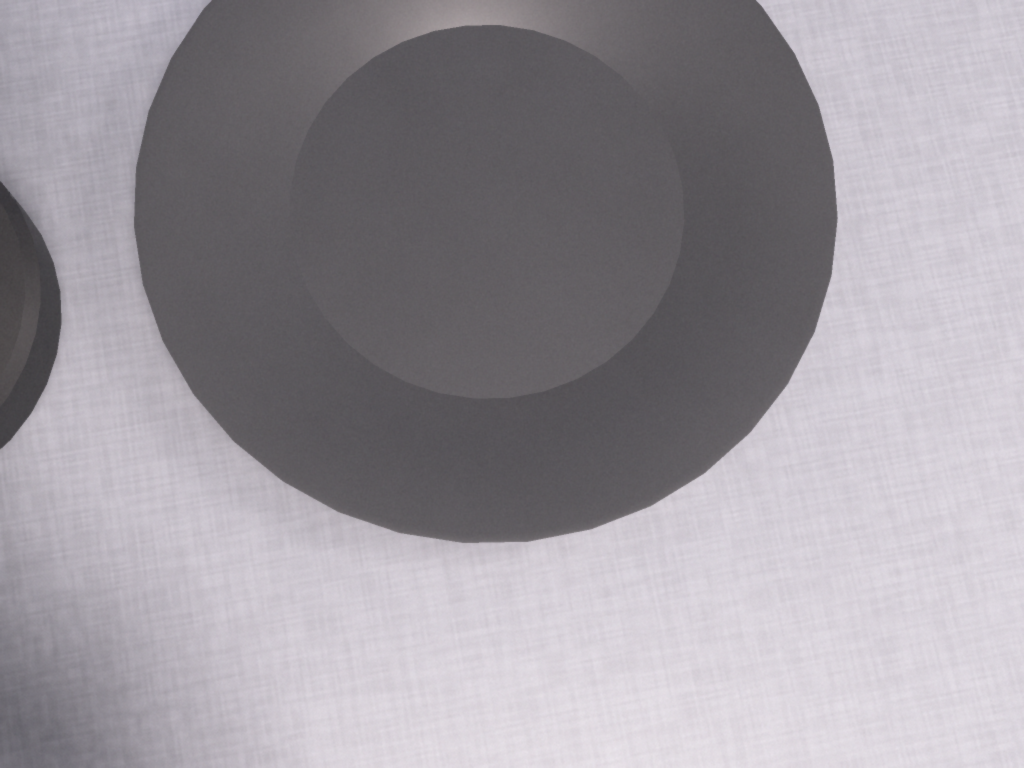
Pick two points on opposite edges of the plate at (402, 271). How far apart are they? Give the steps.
Actual size ≈ 23.9 cm
Opposite edges: (141, 271), (831, 271)
Size in the image = 831 − 141 = 690 px
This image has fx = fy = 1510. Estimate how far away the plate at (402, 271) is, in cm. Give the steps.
Depth = focal length × actual size ÷ size in the image = 1510 × 23.9 ÷ 690 = 52.3 cm
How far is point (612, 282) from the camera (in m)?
0.54
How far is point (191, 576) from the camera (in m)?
0.51
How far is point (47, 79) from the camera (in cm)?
55.2
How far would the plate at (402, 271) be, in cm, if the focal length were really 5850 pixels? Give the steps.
Depth = focal length × actual size ÷ size in the image = 5850 × 23.9 ÷ 690 = 202.6 cm
